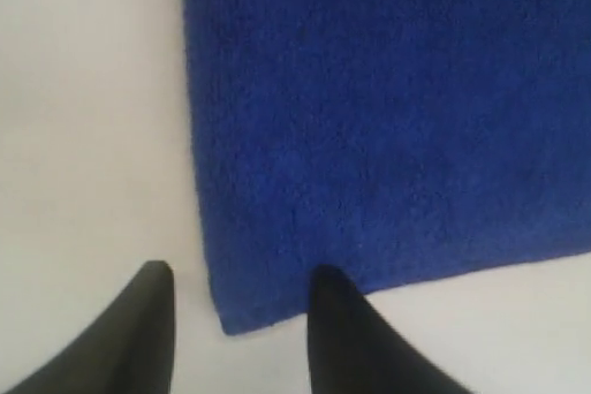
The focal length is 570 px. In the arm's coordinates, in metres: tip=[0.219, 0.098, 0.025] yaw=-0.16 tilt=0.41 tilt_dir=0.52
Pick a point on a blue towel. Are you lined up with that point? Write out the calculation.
Blue towel: at (400, 62)
Where the gripper would land: (212, 279)
Offset right in the image ≈ 0.051 m
Offset up in the image ≈ 0.054 m
Image right, in the arm's axes = (cos(yaw), sin(yaw)) = (cos(-0.16), sin(-0.16)) = (0.987, -0.159)
Image up, in the arm's axes = (-sin(yaw), cos(yaw)) = (0.159, 0.987)
Move = offset right × image right + offset up × image up = 0.051 × (0.987, -0.159) + 0.054 × (0.159, 0.987) = (0.059, 0.045) m
New position = tip + move = (0.219, 0.098) + (0.059, 0.045) = (0.278, 0.143) m
Distance to move = √(0.059² + 0.045²) = 0.074 m
Lined up (within 0.02 m)? 0.074 ≥ 0.02, so no
